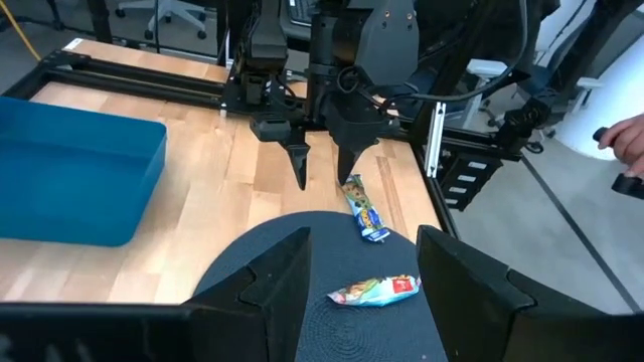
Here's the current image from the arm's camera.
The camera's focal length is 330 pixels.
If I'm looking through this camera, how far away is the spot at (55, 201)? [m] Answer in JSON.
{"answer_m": 0.425}
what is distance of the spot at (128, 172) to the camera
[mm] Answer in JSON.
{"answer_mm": 487}
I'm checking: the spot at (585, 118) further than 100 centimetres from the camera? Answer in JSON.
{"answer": true}
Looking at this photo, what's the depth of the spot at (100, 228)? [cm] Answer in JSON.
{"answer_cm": 37.5}
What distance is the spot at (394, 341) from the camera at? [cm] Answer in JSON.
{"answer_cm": 40.3}
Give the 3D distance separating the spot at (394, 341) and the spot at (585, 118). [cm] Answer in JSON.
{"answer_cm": 336.5}
